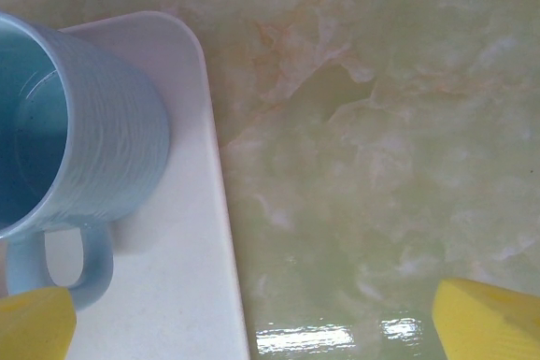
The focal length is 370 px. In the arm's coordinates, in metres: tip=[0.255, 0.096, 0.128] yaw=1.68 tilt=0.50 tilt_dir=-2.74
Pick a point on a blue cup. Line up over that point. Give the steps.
Blue cup: pixel (48, 129)
Going straight down, the gripper lands at: (285, 230)
Gap right in the picture ≈ -0.140 m
Gap up in the picture ≈ 0.063 m
Picture right, in the arm's axes = (cos(yaw), sin(yaw)) = (cos(1.68), sin(1.68)) = (-0.109, 0.994)
Picture up, in the arm's axes = (-sin(yaw), cos(yaw)) = (-0.994, -0.109)
Move = gap right × picture right + gap up × picture up = -0.140 × (-0.109, 0.994) + 0.063 × (-0.994, -0.109) = (-0.047, -0.146) m
Goal = tip + move = (0.255, 0.096) + (-0.047, -0.146) = (0.208, -0.050) m
Distance to move = √((-0.047)² + (-0.146)²) = 0.153 m
Already lined up (within 0.02 m)? 0.153 ≥ 0.02, so no
